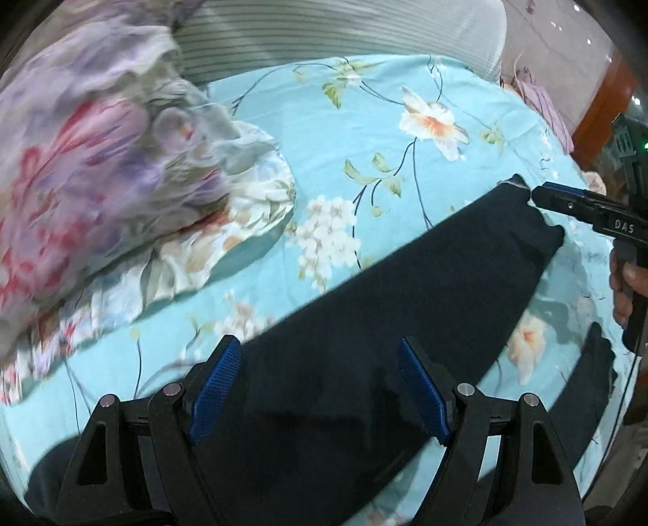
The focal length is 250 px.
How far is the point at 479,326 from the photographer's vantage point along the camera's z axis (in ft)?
0.495

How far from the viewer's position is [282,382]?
5.44 inches

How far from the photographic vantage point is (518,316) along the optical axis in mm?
157

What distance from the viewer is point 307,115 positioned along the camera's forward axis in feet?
0.670

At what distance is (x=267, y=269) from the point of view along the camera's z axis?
17.6 cm

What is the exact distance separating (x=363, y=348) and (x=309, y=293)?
0.053 meters

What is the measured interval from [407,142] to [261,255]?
18.2 cm

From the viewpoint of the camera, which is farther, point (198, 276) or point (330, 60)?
point (330, 60)

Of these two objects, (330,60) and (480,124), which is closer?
(330,60)

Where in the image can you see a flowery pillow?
(93, 170)

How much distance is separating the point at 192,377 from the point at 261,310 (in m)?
0.088

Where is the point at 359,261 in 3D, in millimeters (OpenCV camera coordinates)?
(29, -9, 182)

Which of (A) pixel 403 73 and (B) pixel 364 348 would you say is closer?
(B) pixel 364 348

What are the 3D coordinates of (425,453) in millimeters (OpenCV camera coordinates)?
(73, 125, 129)

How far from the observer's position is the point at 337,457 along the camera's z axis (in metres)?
0.122

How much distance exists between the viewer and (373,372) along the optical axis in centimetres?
14.5

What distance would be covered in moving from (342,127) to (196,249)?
17.0 cm

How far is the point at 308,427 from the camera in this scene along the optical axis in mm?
129
